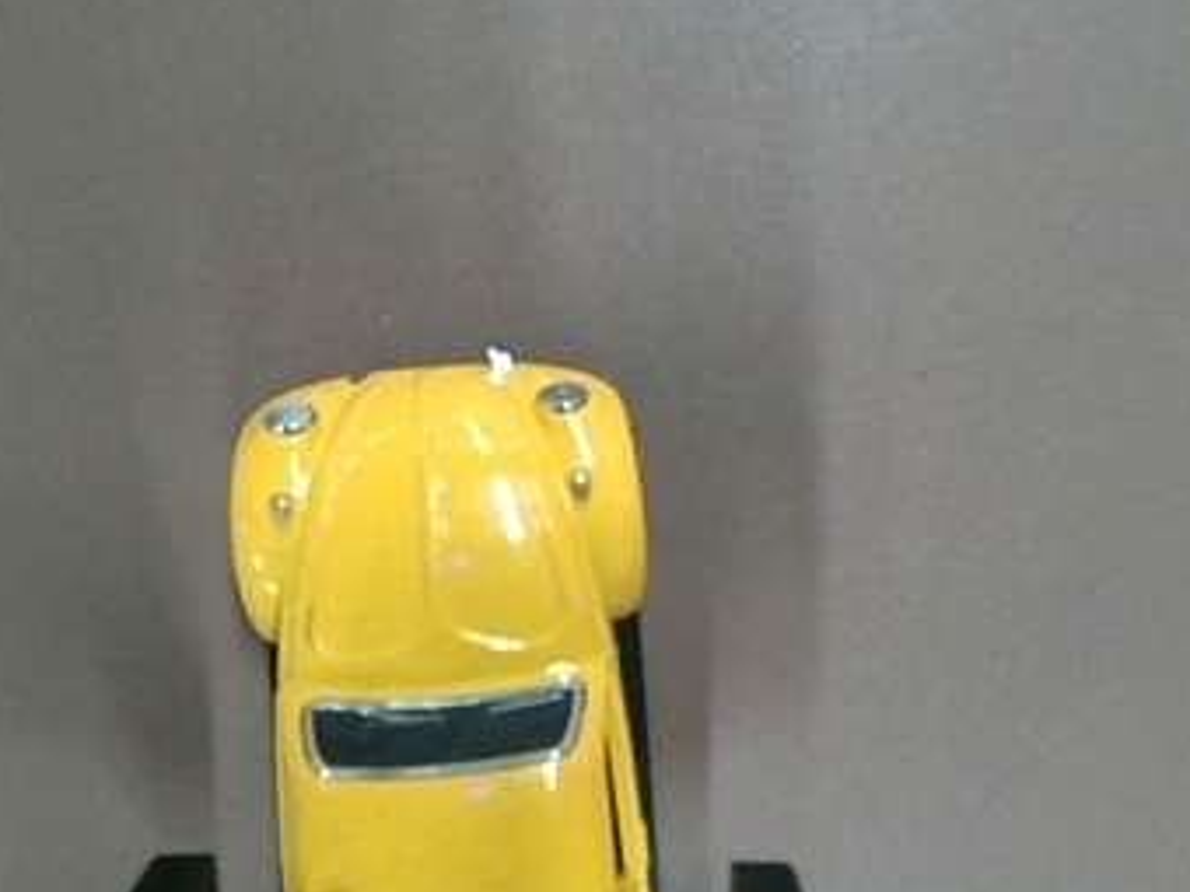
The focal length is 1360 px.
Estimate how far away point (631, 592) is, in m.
0.150
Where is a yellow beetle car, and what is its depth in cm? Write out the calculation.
Position in the image: (463, 774)
Opposite edges: (277, 830), (646, 789)
Size in the image = √((646 - 277)² + (830 - 789)²) = 371 px
Physical size ≈ 3.9 cm
Depth = focal length × physical size / size in the image = 1360 × 3.9 / 371 = 14.3 cm
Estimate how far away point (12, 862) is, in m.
0.174
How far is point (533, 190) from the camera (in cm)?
17.1
